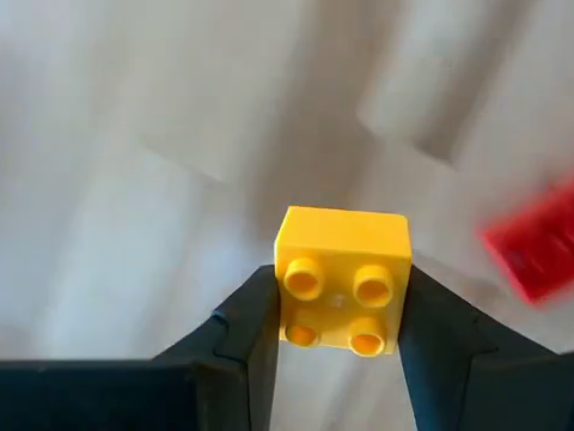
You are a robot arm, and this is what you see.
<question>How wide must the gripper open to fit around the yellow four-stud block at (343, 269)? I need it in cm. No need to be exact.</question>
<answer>A gripper closing on the yellow four-stud block at (343, 269) needs an opening of about 3 centimetres.</answer>
